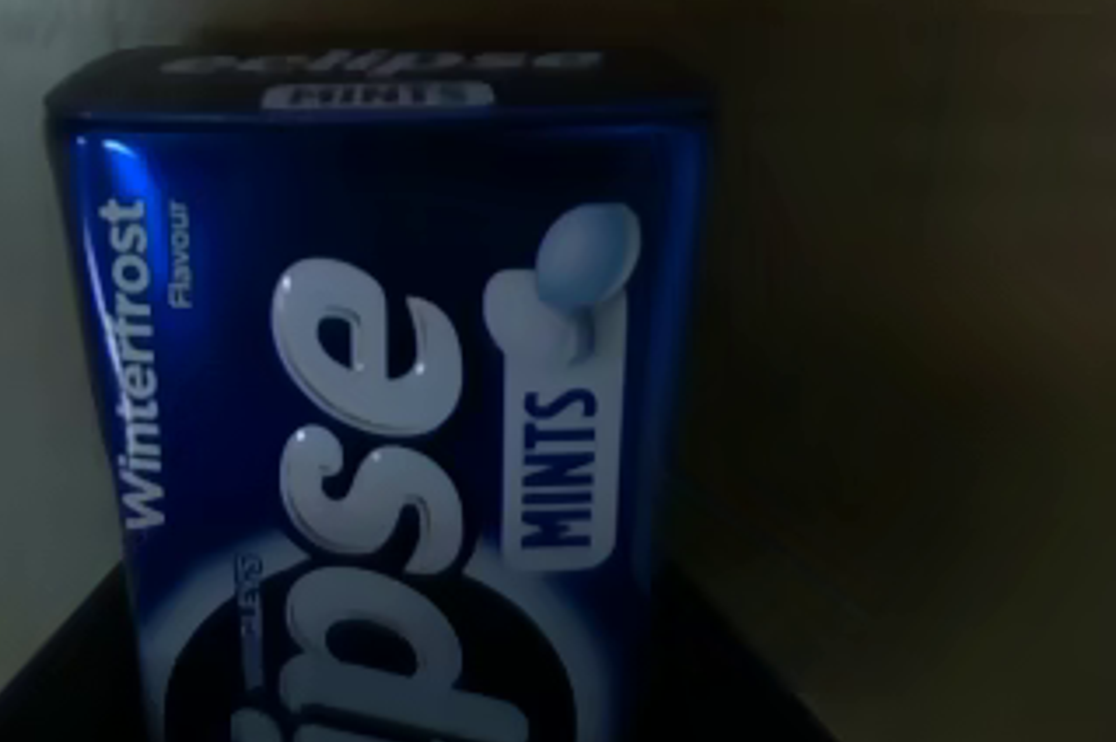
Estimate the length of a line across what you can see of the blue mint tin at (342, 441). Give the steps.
True span ~ 3.5 cm
Edges: (106, 441), (669, 441)
Apparent span = 669 - 106 = 563 px
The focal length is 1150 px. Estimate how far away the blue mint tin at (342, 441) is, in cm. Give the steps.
Depth = focal length * true span / apparent span = 1150 * 3.5 / 563 = 7.1 cm
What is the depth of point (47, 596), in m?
0.108
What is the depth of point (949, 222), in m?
0.100
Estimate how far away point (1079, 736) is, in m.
0.116
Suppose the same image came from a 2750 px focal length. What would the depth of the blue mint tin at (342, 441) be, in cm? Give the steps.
Depth = focal length * true span / apparent span = 2750 * 3.5 / 563 = 17.1 cm
